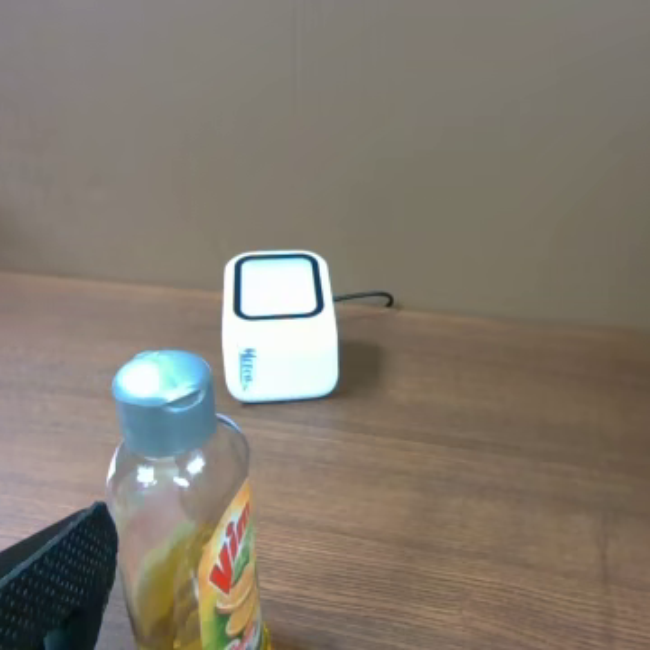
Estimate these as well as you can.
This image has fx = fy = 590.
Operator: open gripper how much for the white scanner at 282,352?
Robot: 9cm
